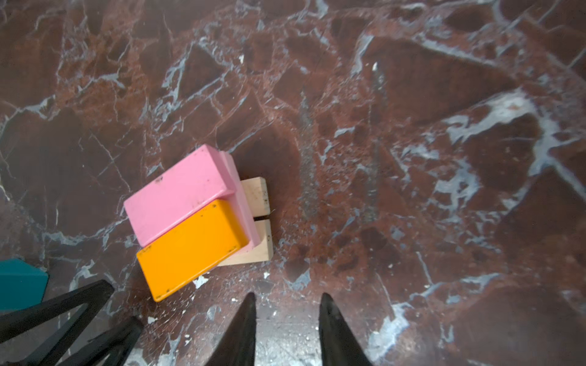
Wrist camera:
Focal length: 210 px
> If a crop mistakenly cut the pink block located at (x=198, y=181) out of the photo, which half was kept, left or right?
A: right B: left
A
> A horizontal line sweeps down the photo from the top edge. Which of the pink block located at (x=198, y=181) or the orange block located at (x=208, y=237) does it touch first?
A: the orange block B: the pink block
B
